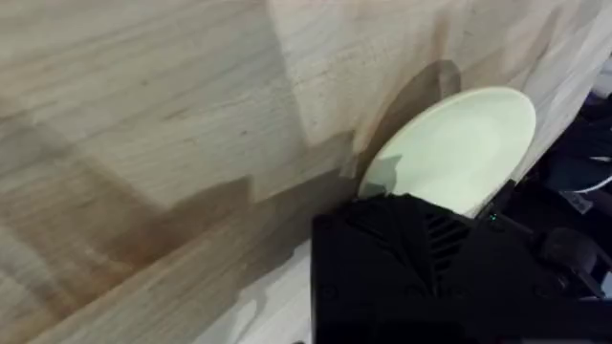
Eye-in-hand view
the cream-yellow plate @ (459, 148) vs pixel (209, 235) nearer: pixel (209, 235)
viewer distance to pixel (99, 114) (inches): 3.2
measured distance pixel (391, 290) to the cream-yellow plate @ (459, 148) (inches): 4.1
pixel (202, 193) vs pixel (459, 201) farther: pixel (459, 201)
